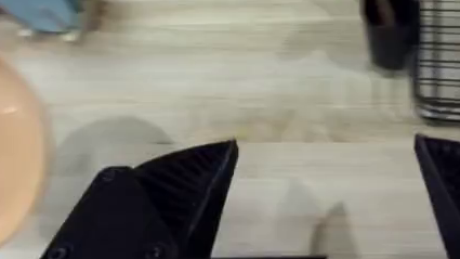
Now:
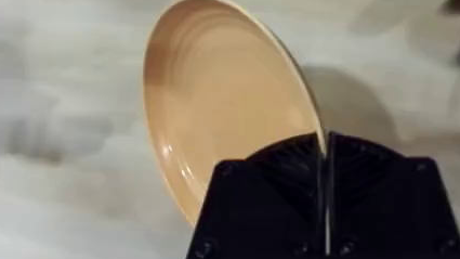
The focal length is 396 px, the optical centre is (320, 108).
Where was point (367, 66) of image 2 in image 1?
[297, 82]
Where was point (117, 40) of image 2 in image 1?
[67, 97]
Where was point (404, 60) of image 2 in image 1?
[327, 73]
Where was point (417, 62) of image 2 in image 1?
[338, 72]
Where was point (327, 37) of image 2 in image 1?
[260, 65]
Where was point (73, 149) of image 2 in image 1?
hidden
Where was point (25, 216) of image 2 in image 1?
out of view
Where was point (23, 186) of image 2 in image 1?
out of view
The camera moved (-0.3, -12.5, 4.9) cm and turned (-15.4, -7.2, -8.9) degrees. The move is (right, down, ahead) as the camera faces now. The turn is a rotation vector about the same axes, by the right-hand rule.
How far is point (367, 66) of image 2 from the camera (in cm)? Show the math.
Same point in image 1: (297, 82)
Lens distortion: small
Corrected for the turn = (297, 82) rotated by (15.4, 7.2, 8.9) degrees = (360, -29)
Parallax in y = -29 - 66 = -95 px
Pixels from centre = -29 - 108 = -137 px
Depth = (focal length · move down - pixels from centre · move ahead) / parallax = (396 · (-12.5) - (-137) · 4.9) / (-95) = (-4950 - (-671.3)) / (-95) = -4278.7 / (-95) = 45.0 cm
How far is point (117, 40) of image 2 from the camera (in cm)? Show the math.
Same point in image 1: (67, 97)
Lens distortion: small
Corrected for the turn = (67, 97) rotated by (15.4, 7.2, 8.9) degrees = (133, -44)
Parallax in y = -44 - 40 = -84 px
Pixels from centre = -44 - 108 = -152 px
Depth = (focal length · move down - pixels from centre · move ahead) / parallax = (396 · (-12.5) - (-152) · 4.9) / (-84) = (-4950 - (-744.8)) / (-84) = -4205.2 / (-84) = 50.1 cm
